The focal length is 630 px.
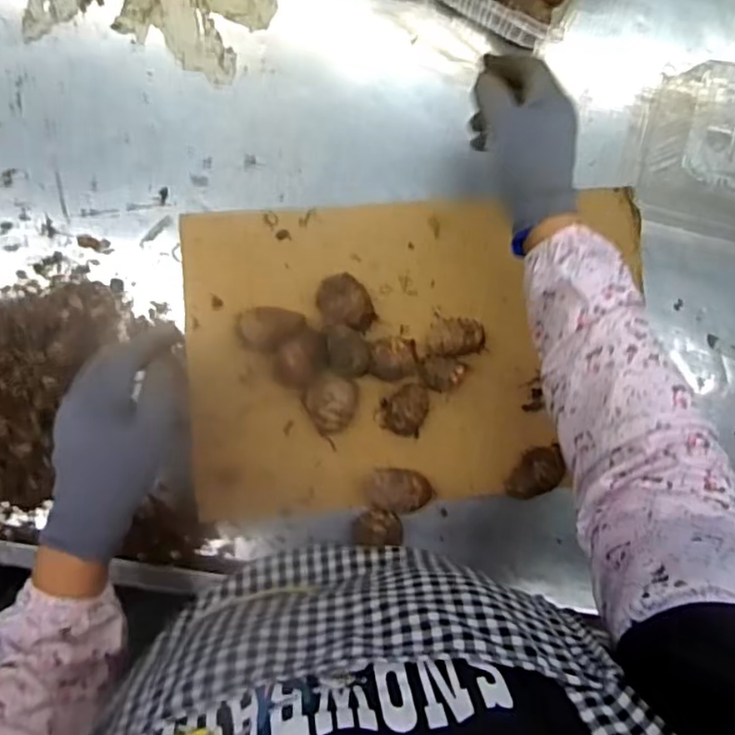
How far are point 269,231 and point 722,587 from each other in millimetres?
424

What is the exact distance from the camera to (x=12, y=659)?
0.373 m

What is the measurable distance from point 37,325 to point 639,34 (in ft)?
1.977

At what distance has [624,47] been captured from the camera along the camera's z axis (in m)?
0.593

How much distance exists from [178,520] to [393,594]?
0.290 metres

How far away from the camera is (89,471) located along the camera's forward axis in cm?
40.3

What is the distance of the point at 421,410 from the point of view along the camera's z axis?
549 mm

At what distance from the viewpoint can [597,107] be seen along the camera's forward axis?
1.929 ft

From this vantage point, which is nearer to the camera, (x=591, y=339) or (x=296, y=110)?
(x=591, y=339)

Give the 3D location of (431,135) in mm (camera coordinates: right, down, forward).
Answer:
(57, -208, 565)

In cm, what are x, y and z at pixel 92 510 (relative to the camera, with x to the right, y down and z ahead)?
(-17.5, 9.1, 40.0)

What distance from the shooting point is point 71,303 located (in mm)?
536

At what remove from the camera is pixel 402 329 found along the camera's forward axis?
1.879 ft

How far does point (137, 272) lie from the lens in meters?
0.554

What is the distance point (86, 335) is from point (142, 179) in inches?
5.71

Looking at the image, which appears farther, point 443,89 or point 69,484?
point 443,89

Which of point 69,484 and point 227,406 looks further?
point 227,406

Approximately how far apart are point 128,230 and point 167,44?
0.551 feet

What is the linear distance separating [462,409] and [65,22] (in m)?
0.490

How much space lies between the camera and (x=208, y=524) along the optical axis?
21.92 inches

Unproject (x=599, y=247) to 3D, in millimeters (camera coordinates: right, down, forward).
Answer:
(162, -83, 440)
